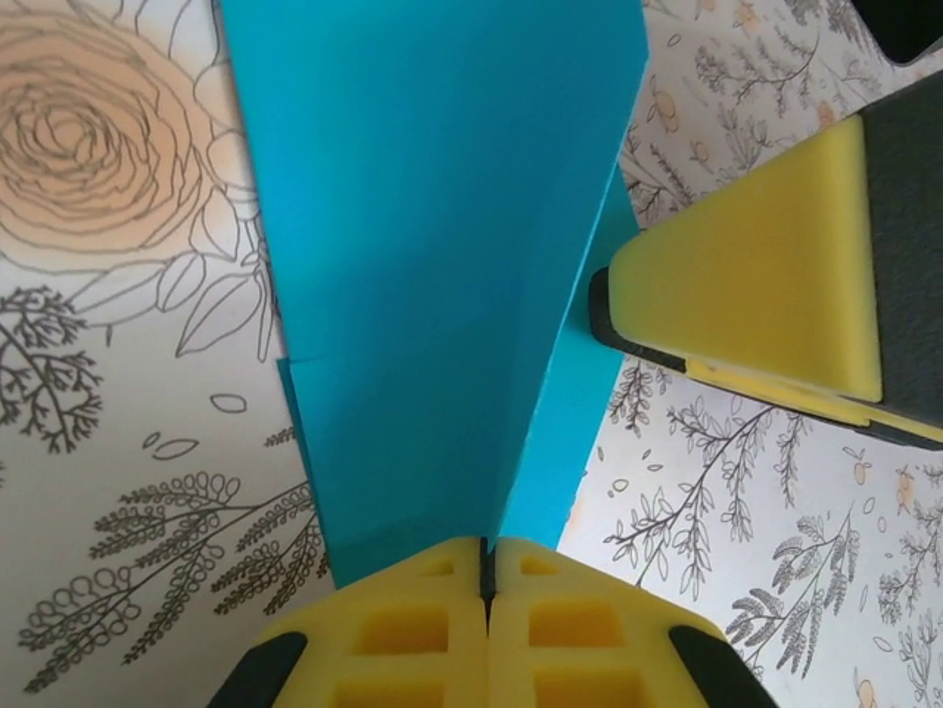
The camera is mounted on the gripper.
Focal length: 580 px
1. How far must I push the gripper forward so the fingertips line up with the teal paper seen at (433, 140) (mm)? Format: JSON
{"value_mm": 46}
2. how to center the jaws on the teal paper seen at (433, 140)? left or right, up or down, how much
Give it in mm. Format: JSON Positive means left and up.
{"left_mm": 10, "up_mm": 61}
